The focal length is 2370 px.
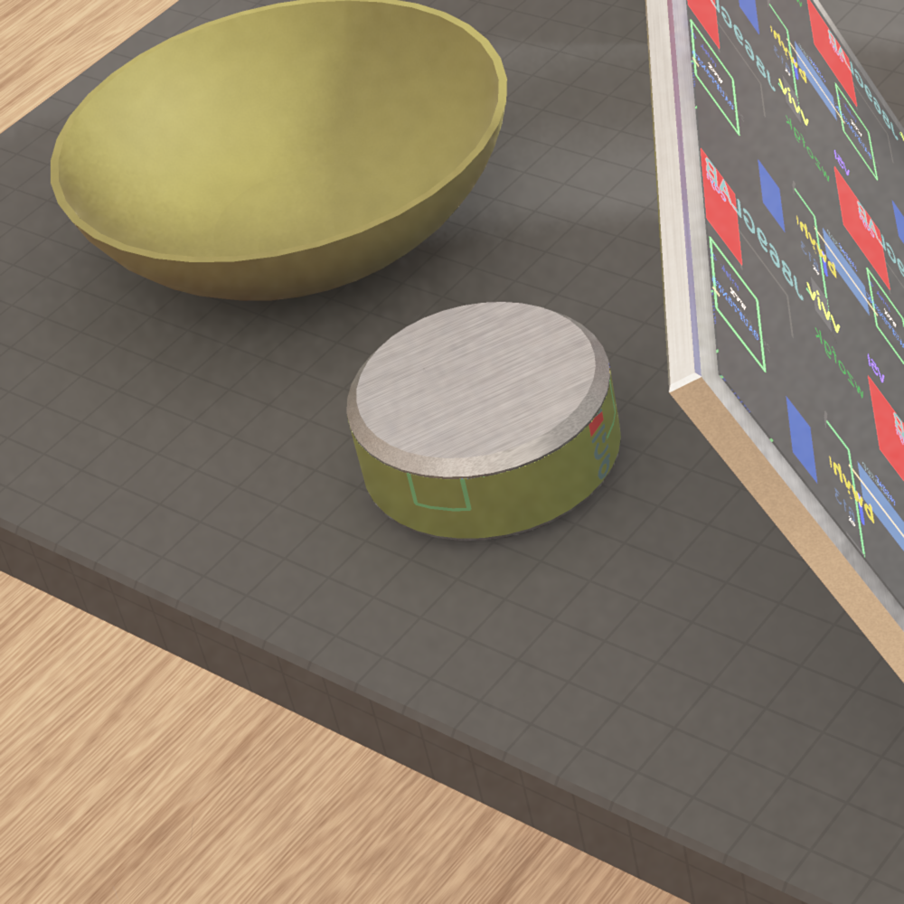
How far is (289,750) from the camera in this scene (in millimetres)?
1757

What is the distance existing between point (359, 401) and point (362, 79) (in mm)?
215

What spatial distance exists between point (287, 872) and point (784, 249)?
3.725 ft

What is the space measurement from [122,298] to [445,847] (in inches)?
33.77

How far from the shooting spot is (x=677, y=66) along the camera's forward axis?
1.960 feet

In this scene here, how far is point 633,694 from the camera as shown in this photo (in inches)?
26.99

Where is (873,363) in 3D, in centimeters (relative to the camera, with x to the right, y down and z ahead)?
(11.3, -2.4, 63.7)

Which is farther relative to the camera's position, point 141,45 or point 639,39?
point 141,45

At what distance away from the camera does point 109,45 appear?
2599mm

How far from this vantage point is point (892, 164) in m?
0.776

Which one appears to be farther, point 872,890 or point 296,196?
point 296,196

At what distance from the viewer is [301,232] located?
0.885 m

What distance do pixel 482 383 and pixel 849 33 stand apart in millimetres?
272

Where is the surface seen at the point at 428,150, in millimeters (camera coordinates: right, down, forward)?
(-9, -114, 900)

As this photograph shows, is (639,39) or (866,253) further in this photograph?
(639,39)

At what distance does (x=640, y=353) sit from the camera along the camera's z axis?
802 mm

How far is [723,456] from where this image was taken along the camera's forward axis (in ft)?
1.702
